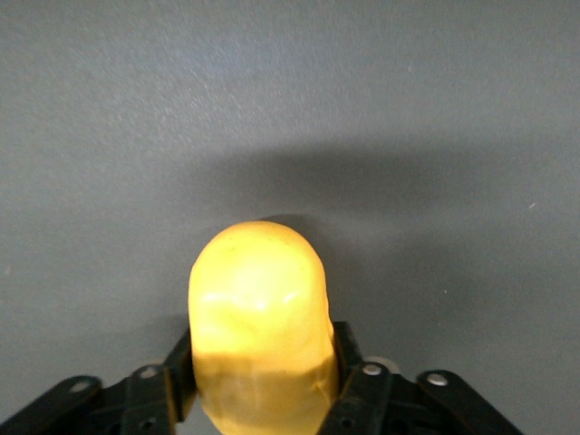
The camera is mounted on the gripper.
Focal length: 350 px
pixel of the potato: 257,307
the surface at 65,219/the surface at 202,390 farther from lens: surface at 65,219
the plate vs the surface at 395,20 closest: plate not found
